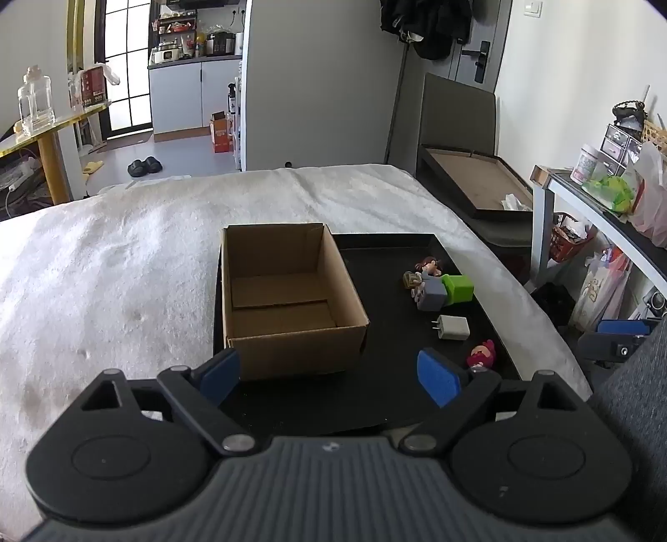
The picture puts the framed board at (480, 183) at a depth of 909 mm.
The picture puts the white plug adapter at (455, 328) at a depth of 436 mm.
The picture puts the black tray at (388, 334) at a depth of 438 mm.
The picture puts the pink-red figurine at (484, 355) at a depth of 386 mm.
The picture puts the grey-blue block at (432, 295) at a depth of 456 mm.
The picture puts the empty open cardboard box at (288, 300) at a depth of 448 mm.
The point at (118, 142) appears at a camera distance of 2398 mm.
